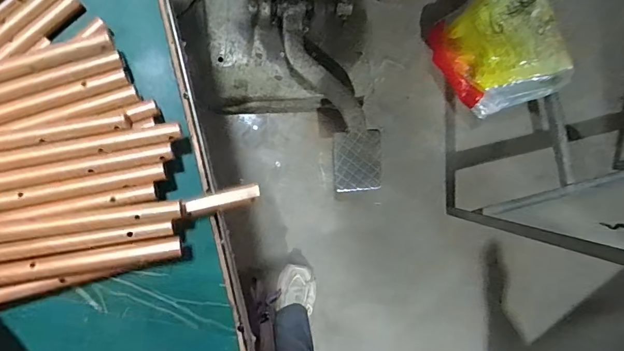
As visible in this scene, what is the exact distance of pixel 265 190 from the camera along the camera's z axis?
1137 mm

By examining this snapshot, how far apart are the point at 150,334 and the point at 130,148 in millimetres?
185

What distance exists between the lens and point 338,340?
118.1 cm

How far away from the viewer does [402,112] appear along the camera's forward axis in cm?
117.9

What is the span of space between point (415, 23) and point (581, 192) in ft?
2.117

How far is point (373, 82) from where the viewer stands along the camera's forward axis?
115.3cm

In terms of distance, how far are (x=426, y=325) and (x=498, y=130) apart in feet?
1.978

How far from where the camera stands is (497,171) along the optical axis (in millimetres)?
1201

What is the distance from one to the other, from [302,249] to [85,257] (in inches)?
32.85

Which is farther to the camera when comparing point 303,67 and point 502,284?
point 502,284

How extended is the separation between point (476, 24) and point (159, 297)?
1031 mm

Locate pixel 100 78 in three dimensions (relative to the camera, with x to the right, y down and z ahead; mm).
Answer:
(-186, -85, 359)

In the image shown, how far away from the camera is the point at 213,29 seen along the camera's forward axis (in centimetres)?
100.3

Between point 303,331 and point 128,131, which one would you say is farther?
point 303,331

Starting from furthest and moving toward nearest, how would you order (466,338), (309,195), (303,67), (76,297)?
(466,338), (309,195), (303,67), (76,297)

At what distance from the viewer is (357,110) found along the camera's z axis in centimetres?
99.6

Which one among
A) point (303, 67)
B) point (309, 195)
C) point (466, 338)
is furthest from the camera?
point (466, 338)

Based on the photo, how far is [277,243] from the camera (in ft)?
3.725

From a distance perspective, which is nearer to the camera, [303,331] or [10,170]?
[10,170]

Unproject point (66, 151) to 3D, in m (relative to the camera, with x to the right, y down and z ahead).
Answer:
(-0.209, -0.020, 0.347)

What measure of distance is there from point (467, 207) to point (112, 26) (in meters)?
1.024

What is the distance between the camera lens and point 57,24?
14.88 inches

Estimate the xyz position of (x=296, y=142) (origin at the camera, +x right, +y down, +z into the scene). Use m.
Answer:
(-0.044, -0.094, 1.145)
